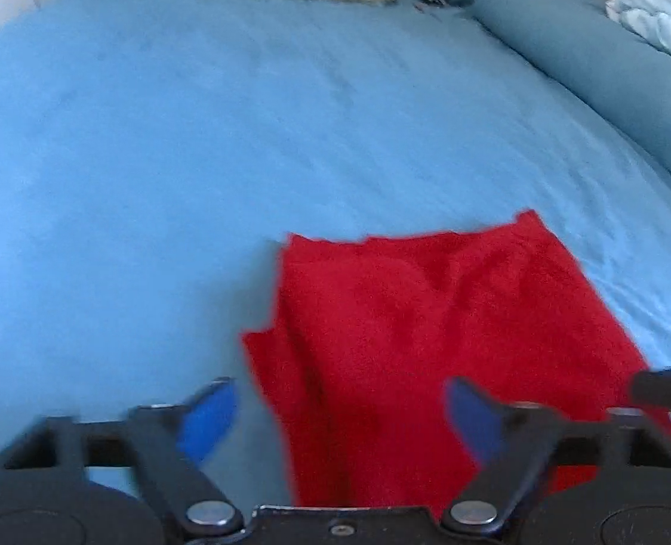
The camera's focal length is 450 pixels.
Q: Please tell me the depth of point 605,123 as seen from the camera. Report lengths in centimeters. Use a full sentence.
A: Along the camera's viewing axis, point 605,123 is 59.7 cm out.
Q: Depth order question: does point 176,333 come after point 301,36 going away from the camera? Reply YES or NO.
A: NO
Q: For point 22,99 and point 176,339, which is farther from the camera? Use a full sentence.
A: Measured from the camera, the farther of point 22,99 and point 176,339 is point 22,99.
Q: Is point 145,84 nearer than 20 cm to the camera or not? Reply YES or NO.
A: NO
Q: Distance of point 17,353 from the lens? Report lengths in centimeters. Use a full sentence.
A: In this image, the depth of point 17,353 is roughly 19.4 cm.
Q: how far is it point 605,123 to point 17,353
Report lengths in centimeters. Use a full sentence.
A: As the crow flies, point 605,123 to point 17,353 is 78.9 cm.
